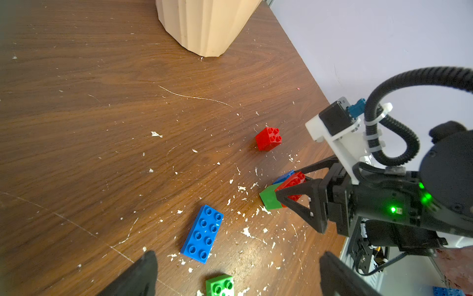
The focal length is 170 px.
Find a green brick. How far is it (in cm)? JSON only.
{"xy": [219, 286], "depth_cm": 20.5}
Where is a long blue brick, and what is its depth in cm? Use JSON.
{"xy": [196, 249], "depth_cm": 20.6}
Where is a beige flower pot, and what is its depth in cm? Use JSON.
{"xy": [204, 24], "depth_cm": 28.2}
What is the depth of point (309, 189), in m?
0.212
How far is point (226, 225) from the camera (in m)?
0.258
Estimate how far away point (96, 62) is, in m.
0.239
